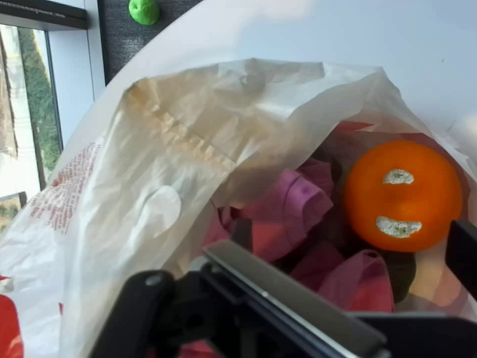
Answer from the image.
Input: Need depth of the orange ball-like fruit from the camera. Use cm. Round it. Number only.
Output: 22
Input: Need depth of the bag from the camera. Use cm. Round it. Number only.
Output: 18
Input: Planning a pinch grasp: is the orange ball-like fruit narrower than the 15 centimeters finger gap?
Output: Yes
